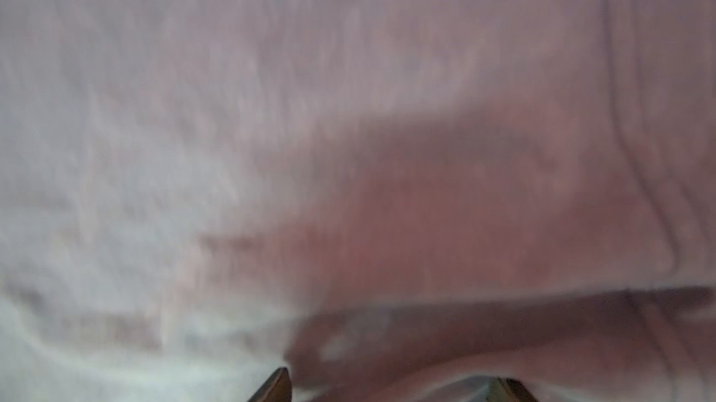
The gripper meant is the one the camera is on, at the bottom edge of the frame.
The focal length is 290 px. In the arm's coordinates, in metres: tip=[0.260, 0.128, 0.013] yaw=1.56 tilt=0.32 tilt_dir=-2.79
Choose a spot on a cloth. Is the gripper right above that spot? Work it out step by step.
Cloth: pixel (406, 185)
Going straight down, the gripper lands at: (383, 381)
Offset right in the picture ≈ 0.006 m
Offset up in the picture ≈ 0.061 m
Picture right, in the arm's axes = (cos(yaw), sin(yaw)) = (cos(1.56), sin(1.56)) = (0.011, 1.000)
Picture up, in the arm's axes = (-sin(yaw), cos(yaw)) = (-1.000, 0.011)
Move = offset right * picture right + offset up * picture up = 0.006 * (0.011, 1.000) + 0.061 * (-1.000, 0.011) = (-0.061, 0.007) m
Goal = tip + move = (0.260, 0.128) + (-0.061, 0.007) = (0.199, 0.135) m
Distance to move = sqrt((-0.061)^2 + 0.007^2) = 0.061 m
Lined up (within 0.02 m)? 0.061 >= 0.02, so no
